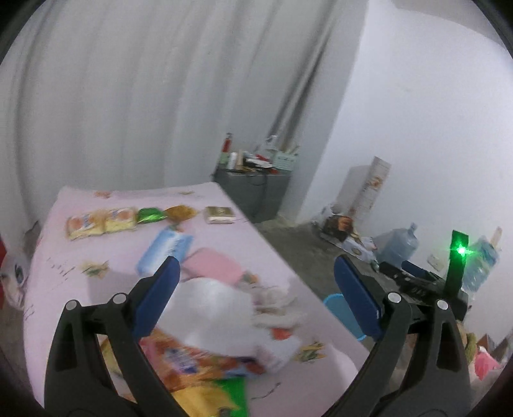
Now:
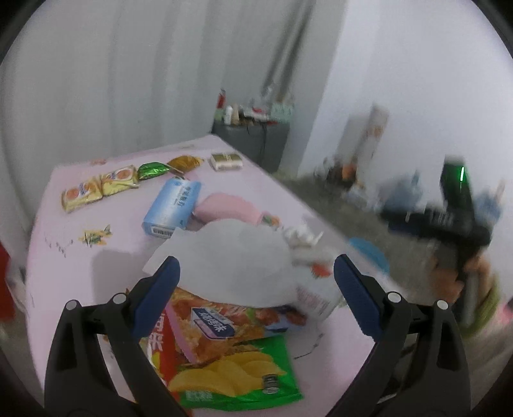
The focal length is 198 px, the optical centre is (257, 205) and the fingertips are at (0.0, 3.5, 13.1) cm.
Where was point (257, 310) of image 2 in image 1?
[221, 357]
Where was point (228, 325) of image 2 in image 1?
[195, 365]
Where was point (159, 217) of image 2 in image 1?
[150, 265]
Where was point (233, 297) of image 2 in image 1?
[202, 343]
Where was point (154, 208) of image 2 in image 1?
[147, 255]
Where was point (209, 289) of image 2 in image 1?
[184, 334]
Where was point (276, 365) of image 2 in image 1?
[233, 401]
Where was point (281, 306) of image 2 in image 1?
[243, 357]
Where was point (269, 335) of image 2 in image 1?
[229, 377]
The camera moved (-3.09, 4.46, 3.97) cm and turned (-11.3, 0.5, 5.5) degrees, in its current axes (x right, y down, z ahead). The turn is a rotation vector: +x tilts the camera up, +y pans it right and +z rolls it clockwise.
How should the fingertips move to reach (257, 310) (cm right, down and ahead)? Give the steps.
In image 1: (221, 357)
Lens distortion: too large to triangulate
Estimated depth ≈ 18.7 cm
Right of the camera ≈ 0.0 cm
Down from the camera ≈ 11.1 cm
Offset = (right, down, depth) - fingertips = (0.0, 11.1, 18.7) - (0.0, 3.5, 13.1) = (0.0, 7.6, 5.6) cm
Would the fingertips close on that exact spot? no
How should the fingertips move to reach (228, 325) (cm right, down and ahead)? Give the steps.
In image 1: (195, 365)
Lens distortion: too large to triangulate
Estimated depth ≈ 15.3 cm
Right of the camera ≈ -2.6 cm
Down from the camera ≈ 10.8 cm
Offset = (right, down, depth) - fingertips = (-2.6, 10.8, 15.3) - (0.0, 3.5, 13.1) = (-2.6, 7.3, 2.2) cm
Would the fingertips close on that exact spot? no
